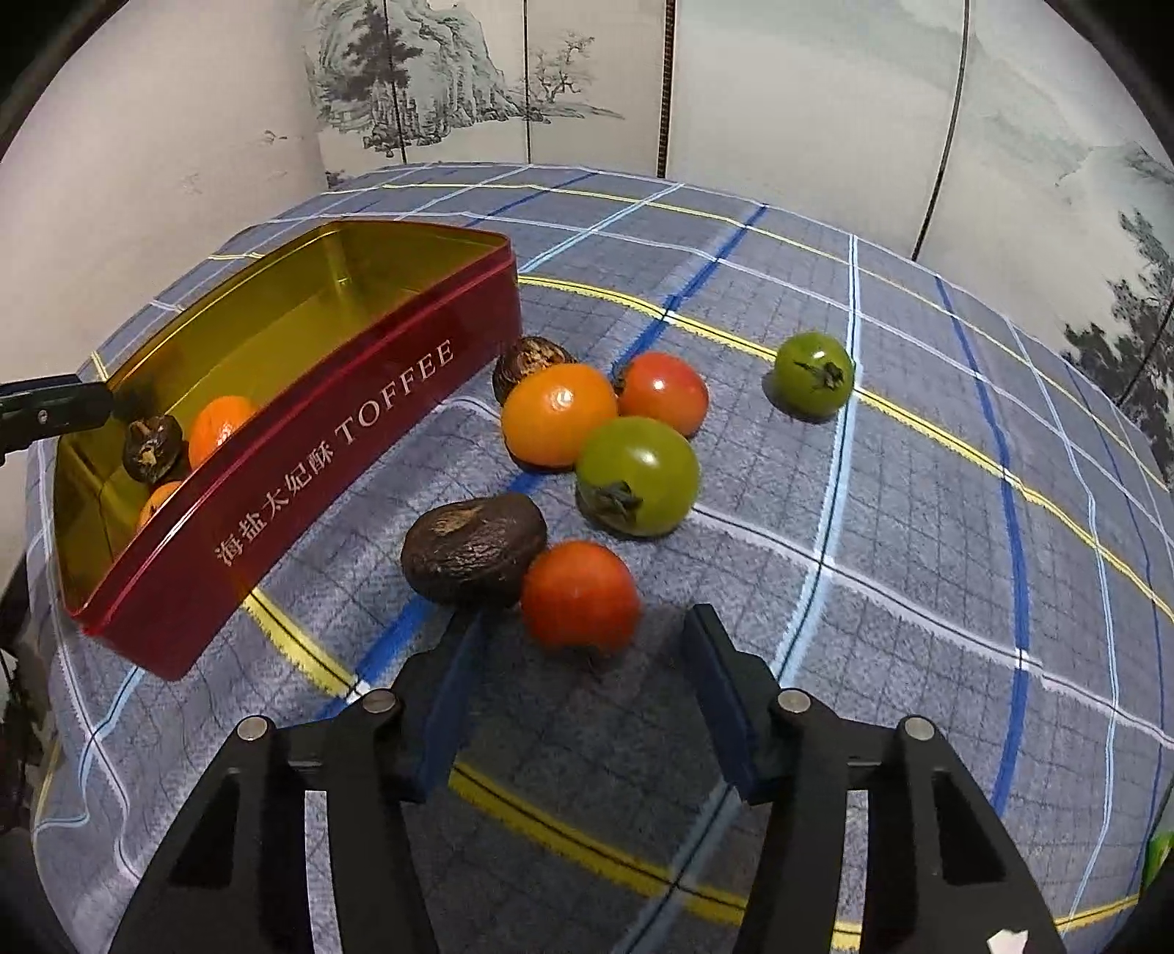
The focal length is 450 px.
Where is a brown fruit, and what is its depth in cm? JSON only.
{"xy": [475, 549], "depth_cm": 10.9}
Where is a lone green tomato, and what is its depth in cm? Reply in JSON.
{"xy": [815, 373], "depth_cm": 16.0}
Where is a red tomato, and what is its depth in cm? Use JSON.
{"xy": [581, 595], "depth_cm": 10.2}
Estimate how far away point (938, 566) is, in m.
0.134
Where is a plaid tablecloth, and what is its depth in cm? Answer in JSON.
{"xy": [917, 514], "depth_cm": 14.9}
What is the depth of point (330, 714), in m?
0.102
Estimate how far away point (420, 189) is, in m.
0.438
